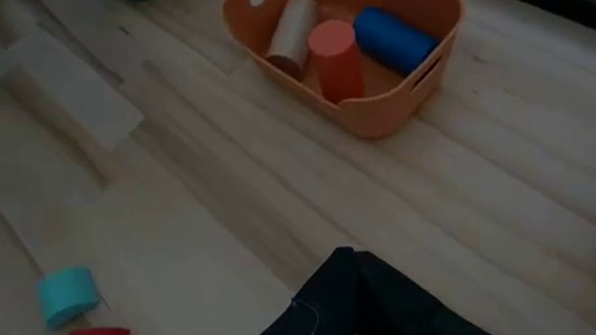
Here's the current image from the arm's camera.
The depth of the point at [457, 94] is 30 cm.
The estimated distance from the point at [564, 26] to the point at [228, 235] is 28 cm.
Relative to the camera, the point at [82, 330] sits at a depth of 26 cm.
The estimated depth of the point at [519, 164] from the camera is 26 cm.
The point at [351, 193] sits 28 cm from the camera.
